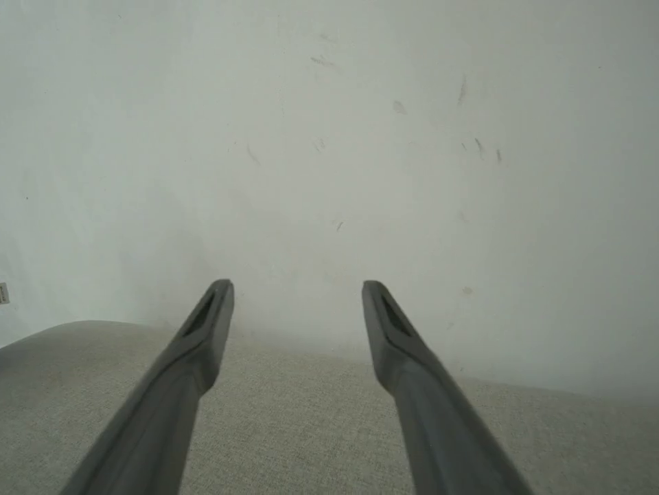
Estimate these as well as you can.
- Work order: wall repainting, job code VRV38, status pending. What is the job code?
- The job code is VRV38.
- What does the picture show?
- Two dark gripper fingers reach over a grey fabric-like surface in front of a pale wall with scuff marks.
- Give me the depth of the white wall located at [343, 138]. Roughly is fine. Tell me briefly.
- Looks like 391 mm.
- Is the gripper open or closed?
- It is open
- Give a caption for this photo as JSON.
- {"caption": "Two dark gripper fingers over a grey fabric surface by a scuffed pale wall"}
